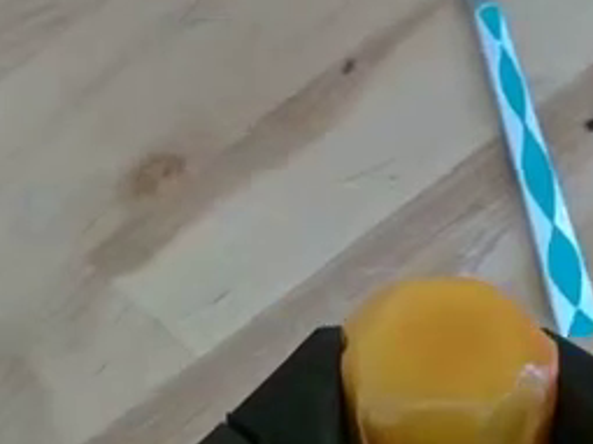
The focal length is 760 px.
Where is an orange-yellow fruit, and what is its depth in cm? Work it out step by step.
Location: (447, 356)
Edges: (349, 404), (552, 404)
Size in pixels = 552 - 349 = 203 px
True size ≈ 2.3 cm
Depth = focal length × true size / size in pixels = 760 × 2.3 / 203 = 8.6 cm
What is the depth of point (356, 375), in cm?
8.7
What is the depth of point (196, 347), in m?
0.222
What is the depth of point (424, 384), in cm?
8.3
